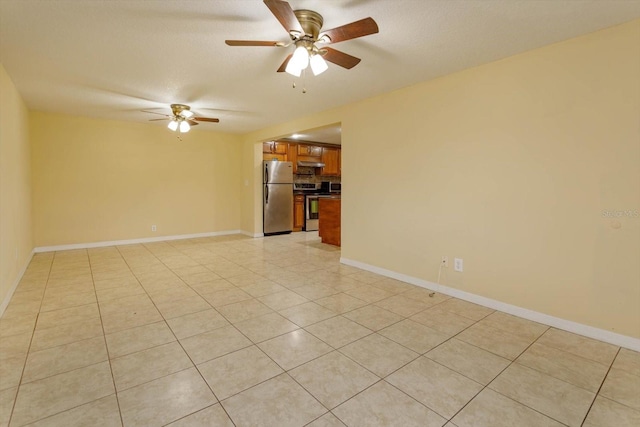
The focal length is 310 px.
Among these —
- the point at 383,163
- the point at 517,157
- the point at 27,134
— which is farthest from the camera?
the point at 27,134

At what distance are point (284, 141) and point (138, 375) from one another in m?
5.88

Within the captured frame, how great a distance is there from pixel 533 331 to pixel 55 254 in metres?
6.31

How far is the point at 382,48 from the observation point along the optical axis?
2484mm

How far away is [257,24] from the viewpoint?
84.4 inches

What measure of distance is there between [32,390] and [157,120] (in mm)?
4170

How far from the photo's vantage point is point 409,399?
162 centimetres

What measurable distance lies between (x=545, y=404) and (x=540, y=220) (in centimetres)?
146

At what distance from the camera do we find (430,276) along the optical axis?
3312mm

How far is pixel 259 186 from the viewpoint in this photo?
6.56 m

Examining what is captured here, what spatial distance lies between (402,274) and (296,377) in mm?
2125

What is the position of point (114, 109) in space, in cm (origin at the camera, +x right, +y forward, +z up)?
(-301, 448, 152)

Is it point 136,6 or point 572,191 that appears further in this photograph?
point 572,191

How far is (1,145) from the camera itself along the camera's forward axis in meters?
2.80

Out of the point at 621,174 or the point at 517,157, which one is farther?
the point at 517,157

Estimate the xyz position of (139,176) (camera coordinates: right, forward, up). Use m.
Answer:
(-3.34, 5.67, 0.69)

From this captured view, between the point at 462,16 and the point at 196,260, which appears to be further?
the point at 196,260

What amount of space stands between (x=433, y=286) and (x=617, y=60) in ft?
7.66

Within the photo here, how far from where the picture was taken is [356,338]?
88.7 inches

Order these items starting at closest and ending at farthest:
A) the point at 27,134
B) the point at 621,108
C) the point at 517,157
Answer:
the point at 621,108 → the point at 517,157 → the point at 27,134

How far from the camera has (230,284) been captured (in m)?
3.46

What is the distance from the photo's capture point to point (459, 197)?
3.02 meters

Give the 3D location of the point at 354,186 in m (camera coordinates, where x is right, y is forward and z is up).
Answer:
(0.47, 4.15, 0.37)
